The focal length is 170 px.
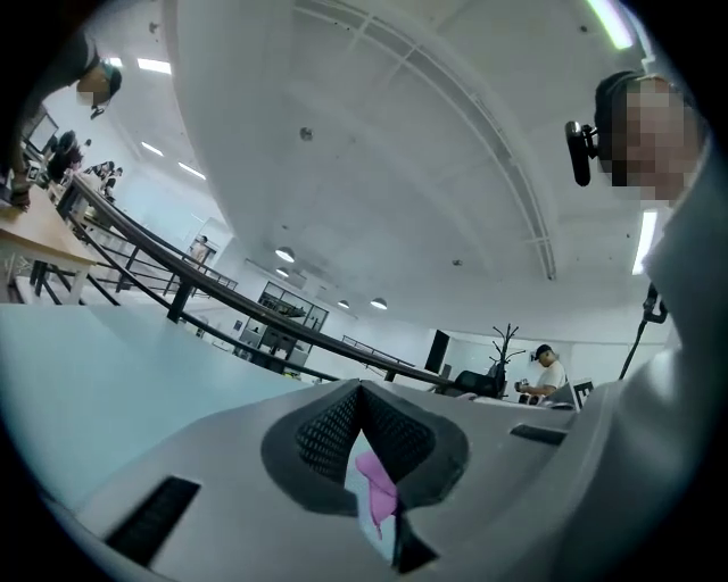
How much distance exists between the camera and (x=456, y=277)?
3061mm

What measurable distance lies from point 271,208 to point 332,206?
4.651 feet

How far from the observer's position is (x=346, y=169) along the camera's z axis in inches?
81.40

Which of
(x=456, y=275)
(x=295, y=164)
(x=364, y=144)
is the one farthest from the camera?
(x=456, y=275)

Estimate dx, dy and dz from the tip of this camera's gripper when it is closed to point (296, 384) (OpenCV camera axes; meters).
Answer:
(-0.337, 0.414, 0.638)

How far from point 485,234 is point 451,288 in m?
1.44

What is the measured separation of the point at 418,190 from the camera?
2028 mm

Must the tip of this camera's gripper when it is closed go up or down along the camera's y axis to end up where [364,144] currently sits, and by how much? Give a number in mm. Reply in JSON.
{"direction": "up", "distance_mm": 1784}

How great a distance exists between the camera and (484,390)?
1.08 m

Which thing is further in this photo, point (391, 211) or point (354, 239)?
point (354, 239)

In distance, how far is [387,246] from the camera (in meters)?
3.15

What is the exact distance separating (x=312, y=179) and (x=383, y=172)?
1.12 meters

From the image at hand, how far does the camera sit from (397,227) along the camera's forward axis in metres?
2.71

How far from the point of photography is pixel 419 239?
2726 mm

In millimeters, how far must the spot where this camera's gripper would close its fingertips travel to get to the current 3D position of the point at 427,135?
2232

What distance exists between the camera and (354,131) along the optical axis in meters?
1.56

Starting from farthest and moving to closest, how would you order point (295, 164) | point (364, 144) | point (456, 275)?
1. point (456, 275)
2. point (295, 164)
3. point (364, 144)

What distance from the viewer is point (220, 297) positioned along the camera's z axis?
70.8 cm

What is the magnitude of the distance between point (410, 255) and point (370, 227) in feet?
2.93

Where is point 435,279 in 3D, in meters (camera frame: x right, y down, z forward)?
(1.456, -0.216, 3.349)

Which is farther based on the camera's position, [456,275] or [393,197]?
[456,275]

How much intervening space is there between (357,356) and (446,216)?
2.21 meters

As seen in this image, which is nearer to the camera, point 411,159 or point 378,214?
point 411,159

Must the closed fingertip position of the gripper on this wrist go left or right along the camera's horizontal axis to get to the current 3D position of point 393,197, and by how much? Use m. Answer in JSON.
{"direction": "right", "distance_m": 0.408}

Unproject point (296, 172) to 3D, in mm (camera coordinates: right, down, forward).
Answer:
(-1026, -1796, 2226)

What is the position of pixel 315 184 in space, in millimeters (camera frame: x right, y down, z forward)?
(-753, -1652, 2404)

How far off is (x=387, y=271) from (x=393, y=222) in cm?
135.0
